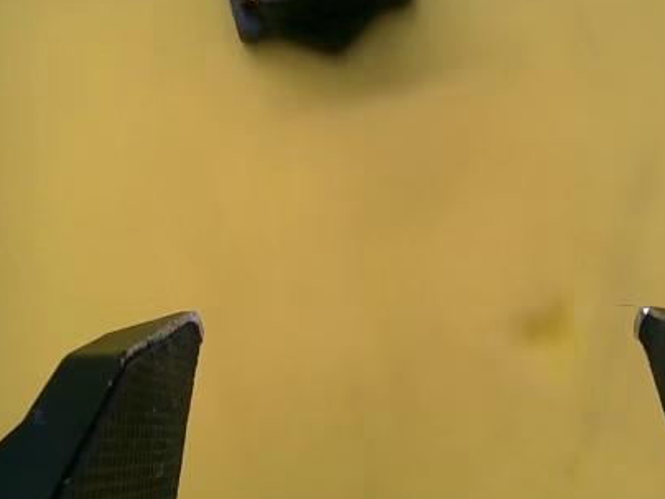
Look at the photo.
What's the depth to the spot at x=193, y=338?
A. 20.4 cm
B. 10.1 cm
B

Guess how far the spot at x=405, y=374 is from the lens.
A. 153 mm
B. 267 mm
A

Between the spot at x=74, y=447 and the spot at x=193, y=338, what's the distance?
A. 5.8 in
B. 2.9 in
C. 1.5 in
C

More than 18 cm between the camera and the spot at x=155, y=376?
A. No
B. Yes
A

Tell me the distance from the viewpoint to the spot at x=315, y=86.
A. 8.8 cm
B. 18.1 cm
B

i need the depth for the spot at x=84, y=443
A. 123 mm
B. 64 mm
B

